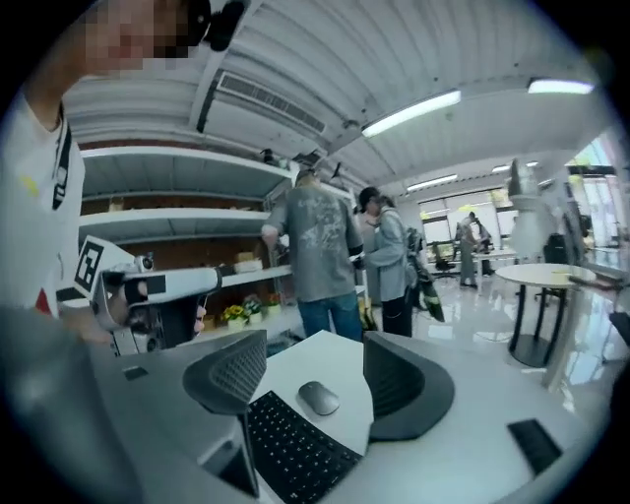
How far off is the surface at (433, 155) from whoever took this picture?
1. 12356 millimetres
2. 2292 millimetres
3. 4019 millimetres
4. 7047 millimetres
2
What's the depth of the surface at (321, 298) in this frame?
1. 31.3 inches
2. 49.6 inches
1
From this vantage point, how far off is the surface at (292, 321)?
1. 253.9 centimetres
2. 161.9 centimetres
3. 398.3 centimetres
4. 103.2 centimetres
4
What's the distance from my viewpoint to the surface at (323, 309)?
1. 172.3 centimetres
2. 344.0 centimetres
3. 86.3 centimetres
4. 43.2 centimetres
3
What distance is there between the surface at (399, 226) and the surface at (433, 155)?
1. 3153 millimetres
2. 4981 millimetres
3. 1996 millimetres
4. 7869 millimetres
1
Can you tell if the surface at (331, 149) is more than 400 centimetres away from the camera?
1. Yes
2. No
2
